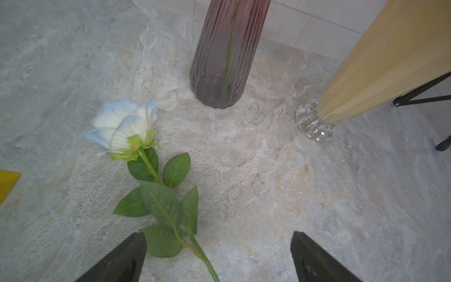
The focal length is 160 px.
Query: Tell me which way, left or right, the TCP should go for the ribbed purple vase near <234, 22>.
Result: Right.
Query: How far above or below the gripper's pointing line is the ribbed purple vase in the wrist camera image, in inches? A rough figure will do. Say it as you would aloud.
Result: Five inches up.
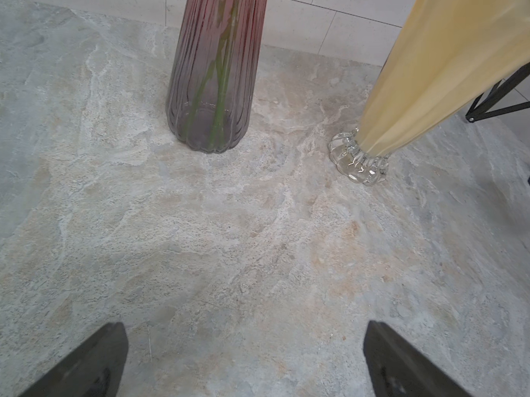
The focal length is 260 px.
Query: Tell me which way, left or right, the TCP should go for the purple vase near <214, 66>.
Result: Left.
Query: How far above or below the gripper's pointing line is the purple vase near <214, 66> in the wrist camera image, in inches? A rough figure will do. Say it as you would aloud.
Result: Three inches up.
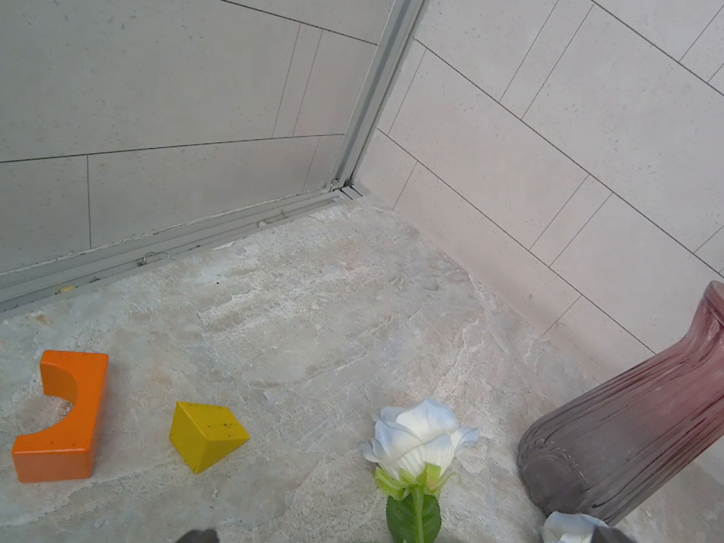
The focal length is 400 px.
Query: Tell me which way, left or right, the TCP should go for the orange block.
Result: Left.
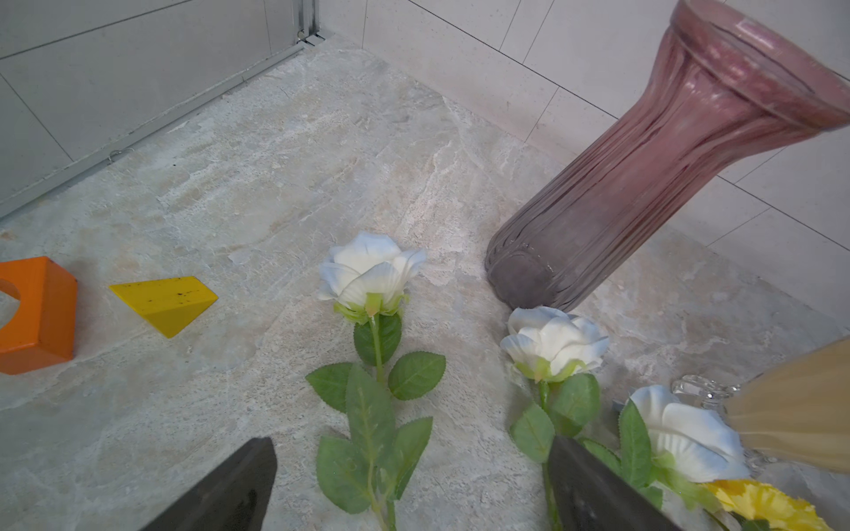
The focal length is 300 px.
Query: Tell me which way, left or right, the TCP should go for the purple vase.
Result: Right.
